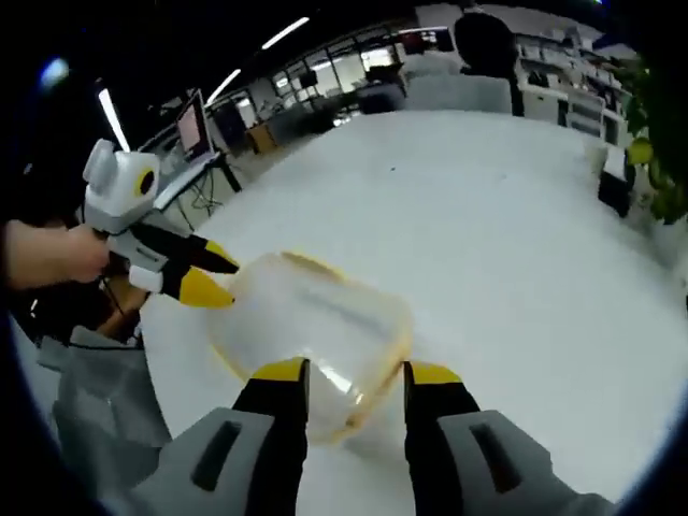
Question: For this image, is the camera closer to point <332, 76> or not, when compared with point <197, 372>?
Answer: No

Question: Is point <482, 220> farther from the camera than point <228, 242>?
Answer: No

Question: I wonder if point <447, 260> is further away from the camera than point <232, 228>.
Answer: No

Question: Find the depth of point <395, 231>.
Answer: 295 mm

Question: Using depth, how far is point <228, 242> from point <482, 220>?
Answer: 461 mm

